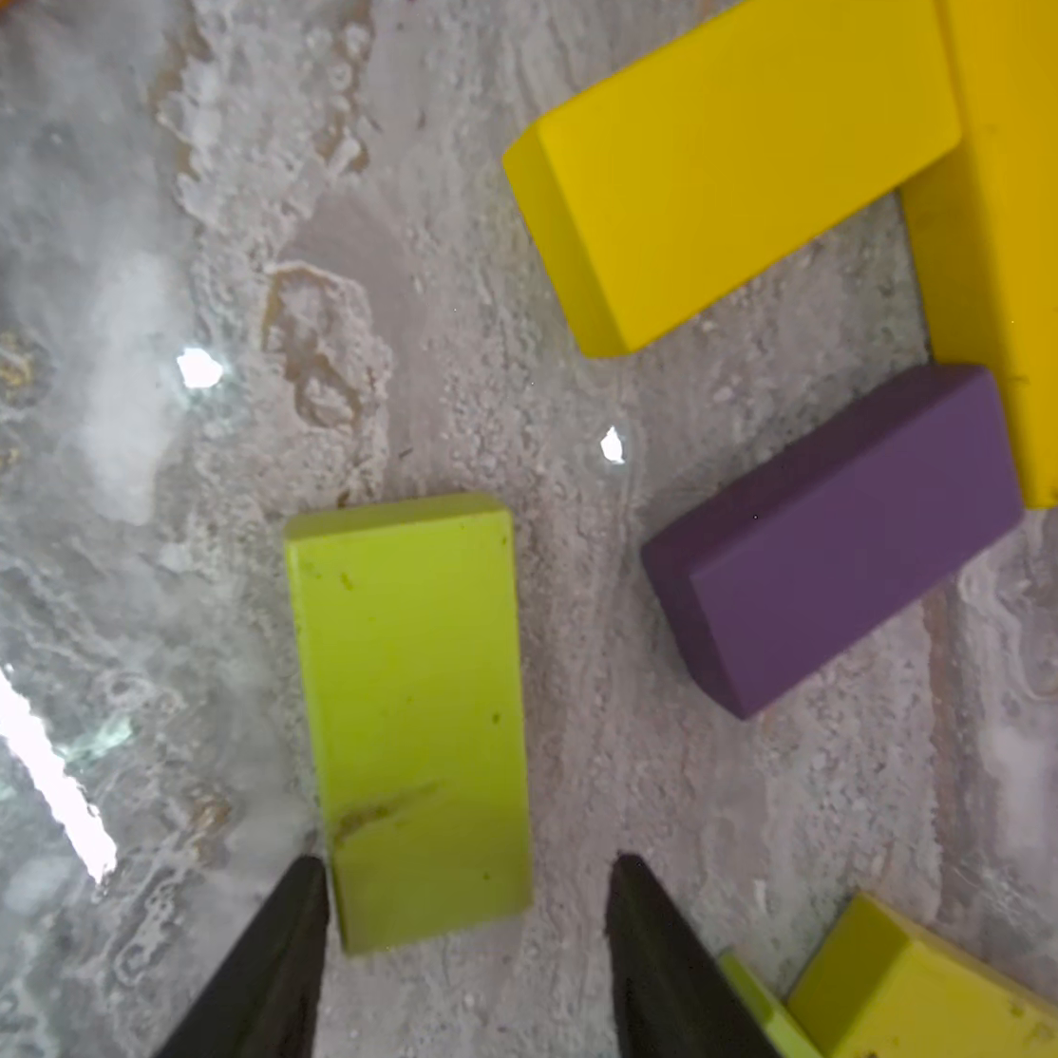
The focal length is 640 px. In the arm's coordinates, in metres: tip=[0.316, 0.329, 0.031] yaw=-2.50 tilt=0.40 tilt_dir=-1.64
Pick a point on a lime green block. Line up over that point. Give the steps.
Lime green block: pixel (410, 723)
Where the gripper would land: (463, 894)
Gap right in the image ~ -0.008 m
Gap up in the image ~ 0.027 m
Image right, in the arm's axes = (cos(yaw), sin(yaw)) = (cos(-2.50), sin(-2.50)) = (-0.801, -0.598)
Image up, in the arm's axes = (-sin(yaw), cos(yaw)) = (0.598, -0.801)
Move = gap right * image right + gap up * image up = -0.008 * (-0.801, -0.598) + 0.027 * (0.598, -0.801) = (0.023, -0.017) m
Goal = tip + move = (0.316, 0.329) + (0.023, -0.017) = (0.339, 0.312) m
Distance to move = sqrt(0.023**2 + (-0.017)**2) = 0.029 m
Lined up to begin with (within 0.02 m)? 0.029 >= 0.02, so no
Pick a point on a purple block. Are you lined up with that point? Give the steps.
Purple block: pixel (831, 535)
Where the gripper would land: (463, 894)
Gap right in the image ~ 0.058 m
Gap up in the image ~ 0.049 m
Image right, in the arm's axes = (cos(yaw), sin(yaw)) = (cos(-2.50), sin(-2.50)) = (-0.801, -0.598)
Image up, in the arm's axes = (-sin(yaw), cos(yaw)) = (0.598, -0.801)
Move = gap right * image right + gap up * image up = 0.058 * (-0.801, -0.598) + 0.049 * (0.598, -0.801) = (-0.017, -0.074) m
Goal = tip + move = (0.316, 0.329) + (-0.017, -0.074) = (0.299, 0.255) m
Distance to move = sqrt((-0.017)**2 + (-0.074)**2) = 0.076 m
Lined up (within 0.02 m)? 0.076 >= 0.02, so no
